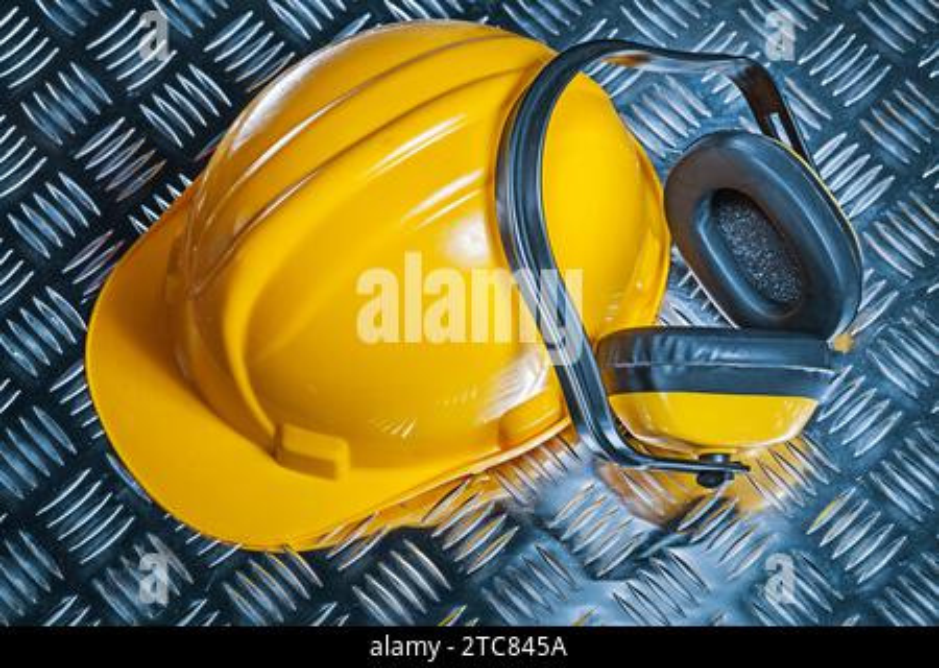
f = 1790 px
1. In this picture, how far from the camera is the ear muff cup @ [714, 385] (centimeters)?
77.3 cm
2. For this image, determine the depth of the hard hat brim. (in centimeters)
84.5 cm
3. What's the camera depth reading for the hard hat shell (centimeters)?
76.7 cm
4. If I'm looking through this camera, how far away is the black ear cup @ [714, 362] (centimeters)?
76.9 cm
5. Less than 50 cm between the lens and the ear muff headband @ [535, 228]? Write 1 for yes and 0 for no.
0
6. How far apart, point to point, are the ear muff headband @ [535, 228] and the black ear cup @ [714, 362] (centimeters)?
9.8 cm
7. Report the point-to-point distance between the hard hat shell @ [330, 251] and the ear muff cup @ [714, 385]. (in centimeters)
17.5 cm
